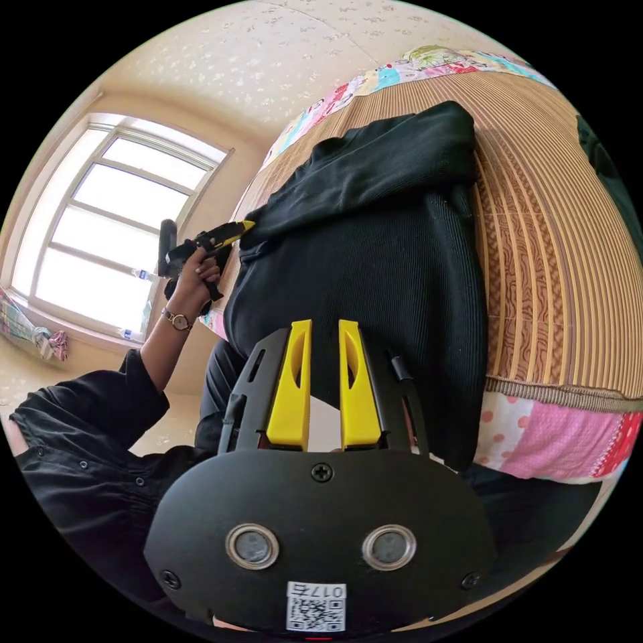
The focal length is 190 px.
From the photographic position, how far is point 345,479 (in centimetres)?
4.2

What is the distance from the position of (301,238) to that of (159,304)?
1482 mm

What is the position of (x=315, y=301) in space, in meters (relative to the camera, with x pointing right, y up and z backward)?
(-0.007, 0.030, -0.209)

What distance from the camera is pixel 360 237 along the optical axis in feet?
0.607

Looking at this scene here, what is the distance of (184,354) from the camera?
1.297 m

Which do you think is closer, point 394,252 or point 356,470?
point 356,470

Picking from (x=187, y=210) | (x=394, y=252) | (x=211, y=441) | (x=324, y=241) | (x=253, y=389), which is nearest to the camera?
(x=253, y=389)

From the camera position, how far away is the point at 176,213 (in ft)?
3.707

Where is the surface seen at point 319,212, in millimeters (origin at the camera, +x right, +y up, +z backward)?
(-2, 154, -226)

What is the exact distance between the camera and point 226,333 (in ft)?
1.372

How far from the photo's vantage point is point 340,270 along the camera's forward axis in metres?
0.192

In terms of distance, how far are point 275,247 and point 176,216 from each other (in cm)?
161.6

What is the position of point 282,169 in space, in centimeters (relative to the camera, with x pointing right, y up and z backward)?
(-14.8, 59.5, -55.3)

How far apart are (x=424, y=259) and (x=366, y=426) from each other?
13.3 centimetres

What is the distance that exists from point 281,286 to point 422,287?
194 mm

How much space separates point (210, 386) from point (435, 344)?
0.561 m

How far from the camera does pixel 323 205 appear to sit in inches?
8.84

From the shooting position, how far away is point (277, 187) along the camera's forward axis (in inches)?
20.00

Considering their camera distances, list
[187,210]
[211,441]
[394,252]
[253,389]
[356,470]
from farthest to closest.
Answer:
[187,210]
[211,441]
[394,252]
[253,389]
[356,470]

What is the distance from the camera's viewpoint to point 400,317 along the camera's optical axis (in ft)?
0.455

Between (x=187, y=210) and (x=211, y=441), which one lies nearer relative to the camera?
(x=211, y=441)

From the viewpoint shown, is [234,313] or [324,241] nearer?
[324,241]

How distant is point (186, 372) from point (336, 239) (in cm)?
166.7
